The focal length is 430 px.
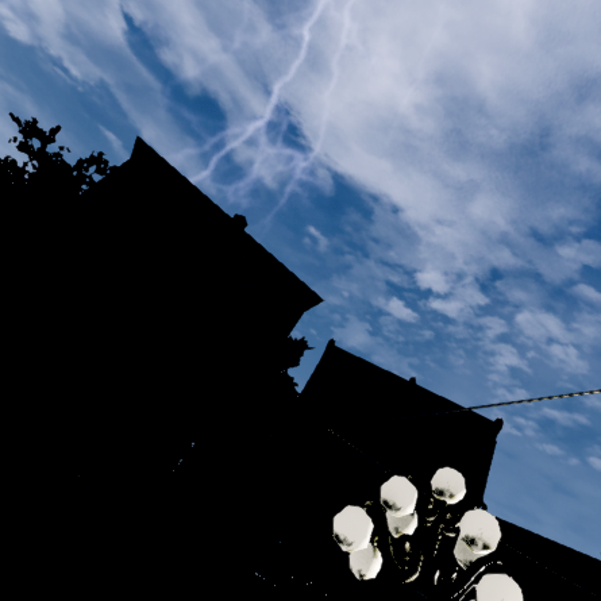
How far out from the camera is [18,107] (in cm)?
8416

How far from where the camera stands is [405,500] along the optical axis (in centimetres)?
279

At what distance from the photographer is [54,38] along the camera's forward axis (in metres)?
85.0

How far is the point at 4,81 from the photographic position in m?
83.0

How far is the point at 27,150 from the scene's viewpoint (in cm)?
1329

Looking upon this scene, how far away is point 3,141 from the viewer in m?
83.6

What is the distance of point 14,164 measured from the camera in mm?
13780

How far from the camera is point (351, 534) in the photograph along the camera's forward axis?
2.58 metres

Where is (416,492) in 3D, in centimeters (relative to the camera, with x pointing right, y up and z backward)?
(83, -130, -289)

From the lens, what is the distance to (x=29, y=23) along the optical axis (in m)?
83.2
